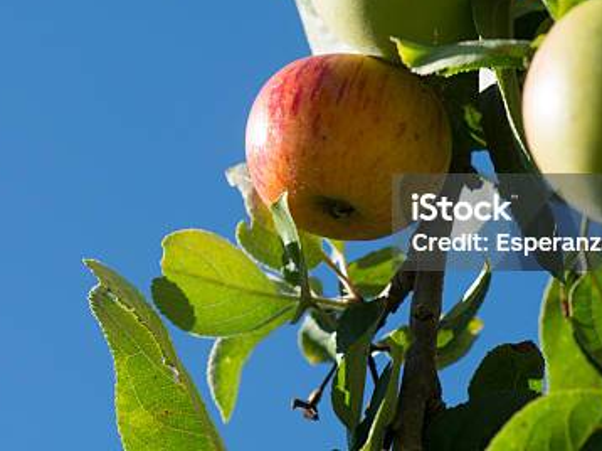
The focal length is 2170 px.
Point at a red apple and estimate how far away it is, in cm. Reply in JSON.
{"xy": [343, 142], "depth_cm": 79.8}
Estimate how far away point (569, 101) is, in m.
0.557
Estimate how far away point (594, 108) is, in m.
0.552
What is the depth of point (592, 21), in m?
0.560
